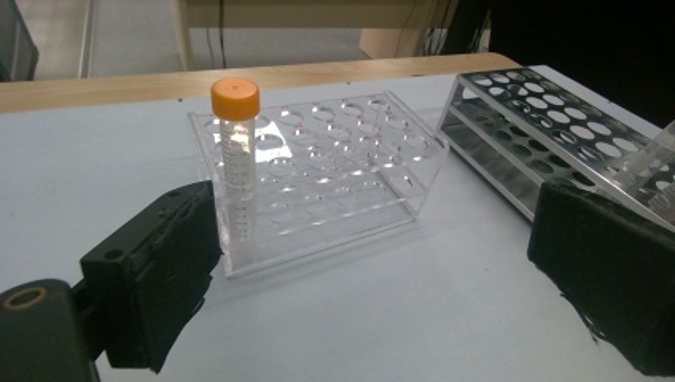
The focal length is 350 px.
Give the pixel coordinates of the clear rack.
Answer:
(319, 175)

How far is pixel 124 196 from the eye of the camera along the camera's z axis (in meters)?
0.252

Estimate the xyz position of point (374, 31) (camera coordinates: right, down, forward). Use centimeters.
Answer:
(22.5, -96.3, 207.3)

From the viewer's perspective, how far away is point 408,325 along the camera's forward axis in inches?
8.38

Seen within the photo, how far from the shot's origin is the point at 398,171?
8.93 inches

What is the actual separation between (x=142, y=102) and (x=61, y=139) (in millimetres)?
80

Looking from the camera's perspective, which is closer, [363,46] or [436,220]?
[436,220]

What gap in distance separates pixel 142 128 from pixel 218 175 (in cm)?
18.3

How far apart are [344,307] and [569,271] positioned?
151 millimetres

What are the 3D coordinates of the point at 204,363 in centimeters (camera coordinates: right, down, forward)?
(-6.9, 9.0, 18.0)

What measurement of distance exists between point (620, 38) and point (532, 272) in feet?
3.668

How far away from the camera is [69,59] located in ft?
5.669

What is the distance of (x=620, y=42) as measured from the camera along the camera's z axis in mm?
997

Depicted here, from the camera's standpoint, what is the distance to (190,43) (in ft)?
4.760

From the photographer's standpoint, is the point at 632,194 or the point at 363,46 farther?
the point at 363,46

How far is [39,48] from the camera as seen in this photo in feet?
5.791

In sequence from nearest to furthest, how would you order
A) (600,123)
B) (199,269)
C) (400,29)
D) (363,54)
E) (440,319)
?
(199,269) < (440,319) < (600,123) < (400,29) < (363,54)

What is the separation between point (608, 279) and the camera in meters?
0.073
